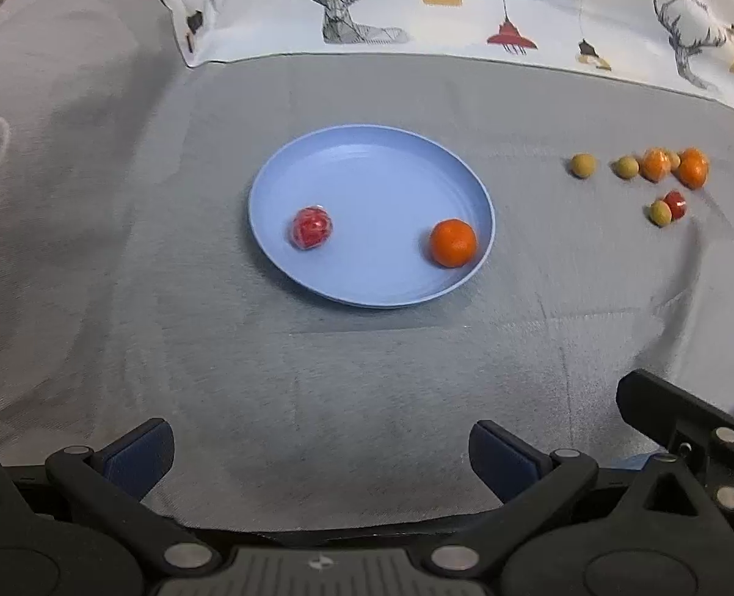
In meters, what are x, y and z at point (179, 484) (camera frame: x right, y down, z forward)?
(-0.120, 0.122, 0.261)

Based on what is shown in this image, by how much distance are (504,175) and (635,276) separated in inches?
6.45

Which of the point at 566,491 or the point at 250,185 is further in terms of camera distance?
the point at 250,185

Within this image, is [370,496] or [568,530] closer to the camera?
[568,530]

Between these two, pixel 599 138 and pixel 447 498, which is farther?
pixel 599 138

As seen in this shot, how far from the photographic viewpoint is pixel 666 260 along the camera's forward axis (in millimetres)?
392

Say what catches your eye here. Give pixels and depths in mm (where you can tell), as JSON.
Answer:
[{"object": "looped white cable", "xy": [6, 148]}, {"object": "grey woven bedsheet", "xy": [93, 273], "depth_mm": 301}, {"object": "matte orange", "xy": [453, 243], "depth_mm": 351}]

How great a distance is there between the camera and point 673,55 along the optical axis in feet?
1.98

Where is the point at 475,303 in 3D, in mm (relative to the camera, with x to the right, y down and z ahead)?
(85, 4, 351)

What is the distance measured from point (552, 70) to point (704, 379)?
467 millimetres

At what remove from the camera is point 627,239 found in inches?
15.85

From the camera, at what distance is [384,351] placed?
0.32 meters

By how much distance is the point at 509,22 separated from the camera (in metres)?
0.59

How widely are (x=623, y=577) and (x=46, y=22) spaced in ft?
1.68

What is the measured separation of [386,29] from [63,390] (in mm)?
610

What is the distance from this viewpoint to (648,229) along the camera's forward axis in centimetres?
41.4

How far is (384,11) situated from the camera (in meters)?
0.58

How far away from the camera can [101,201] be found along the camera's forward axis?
325mm
